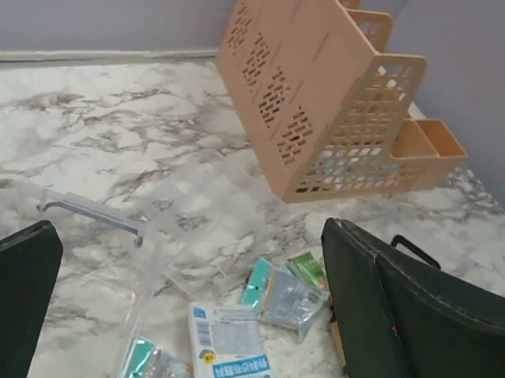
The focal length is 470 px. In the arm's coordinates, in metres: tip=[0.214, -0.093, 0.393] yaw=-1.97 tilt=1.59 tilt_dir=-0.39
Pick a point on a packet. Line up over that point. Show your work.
Packet: pixel (232, 354)
Spot straight below the gripper: below the image
Error right in the image ≈ 0.134 m
Error up in the image ≈ 0.096 m
Image right, in the arm's axes = (cos(yaw), sin(yaw)) = (cos(-1.97), sin(-1.97)) = (-0.389, -0.921)
Image up, in the arm's axes = (-sin(yaw), cos(yaw)) = (0.921, -0.389)
Move = error right × image right + error up × image up = 0.134 × (-0.389, -0.921) + 0.096 × (0.921, -0.389) = (0.036, -0.161) m
Goal = tip + move = (0.214, -0.093) + (0.036, -0.161) = (0.250, -0.254) m
Length of the move = √(0.036² + (-0.161)²) = 0.165 m
Already lined up (within 0.02 m)? 0.165 ≥ 0.02, so no
